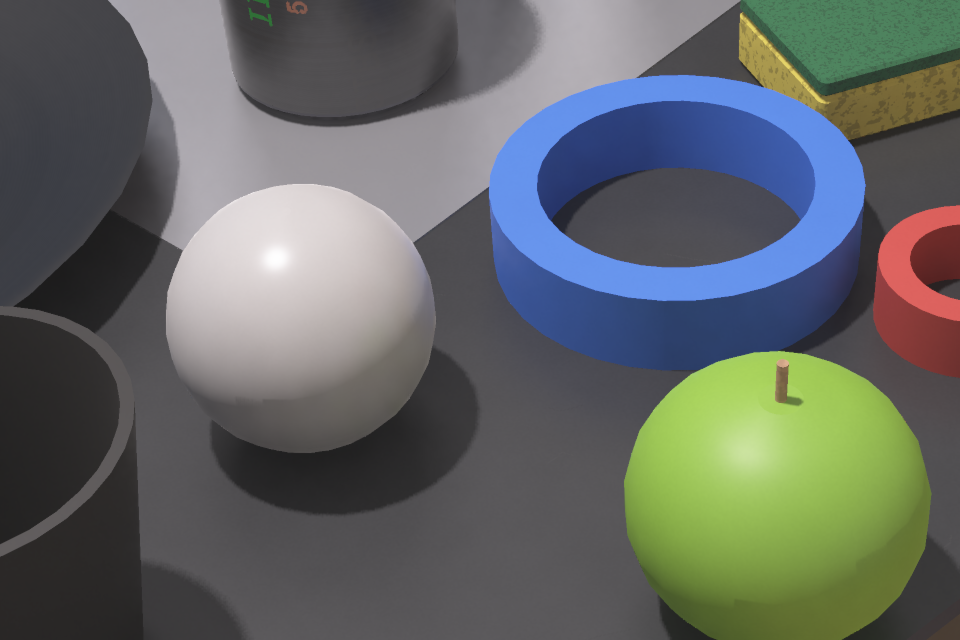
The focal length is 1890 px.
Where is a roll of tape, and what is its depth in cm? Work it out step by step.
Location: (678, 299)
Edges: (491, 222), (861, 222)
Size in pixels = 861 - 491 = 370 px
Actual size ~ 9.8 cm
Distance from the camera = focal length * actual size / size in pixels = 1890 * 9.8 / 370 = 50.1 cm
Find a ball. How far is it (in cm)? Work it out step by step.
Location: (300, 318)
Edges: (166, 318), (435, 318)
Size in pixels = 435 - 166 = 269 px
Actual size ~ 6.5 cm
Distance from the camera = focal length * actual size / size in pixels = 1890 * 6.5 / 269 = 45.7 cm
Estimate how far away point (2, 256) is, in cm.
52.9
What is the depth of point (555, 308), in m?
0.499
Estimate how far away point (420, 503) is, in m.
0.465
